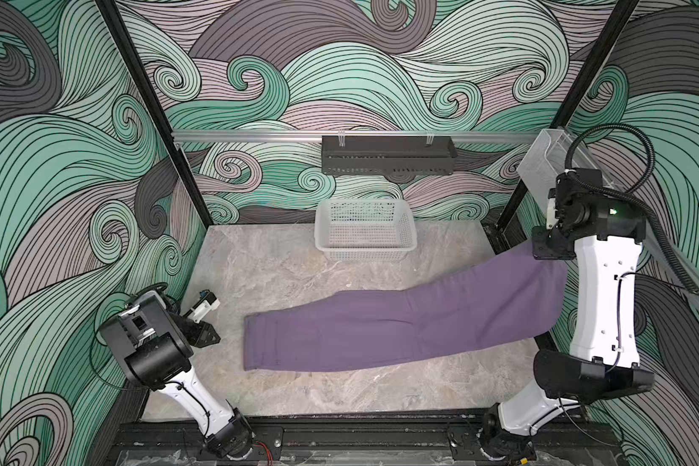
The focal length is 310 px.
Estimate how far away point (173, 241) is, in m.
1.028
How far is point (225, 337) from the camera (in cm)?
93.0
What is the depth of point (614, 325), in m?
0.417
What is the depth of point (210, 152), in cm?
103.5
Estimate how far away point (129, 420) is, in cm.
81.3
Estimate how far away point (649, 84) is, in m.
0.690
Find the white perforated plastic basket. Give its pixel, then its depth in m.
(344, 229), 1.219 m
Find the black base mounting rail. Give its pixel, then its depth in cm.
(136, 444), 75.9 cm
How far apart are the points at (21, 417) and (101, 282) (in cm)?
28.8
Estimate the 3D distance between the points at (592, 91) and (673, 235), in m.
0.445
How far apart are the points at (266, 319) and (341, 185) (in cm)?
54.3
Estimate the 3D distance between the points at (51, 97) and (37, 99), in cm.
3.3
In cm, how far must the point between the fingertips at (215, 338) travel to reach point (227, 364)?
8.3
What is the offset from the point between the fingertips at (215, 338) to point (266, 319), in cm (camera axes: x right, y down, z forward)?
14.1, -4.5, 4.3
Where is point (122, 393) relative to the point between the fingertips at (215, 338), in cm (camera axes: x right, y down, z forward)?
-19.1, 10.6, -11.9
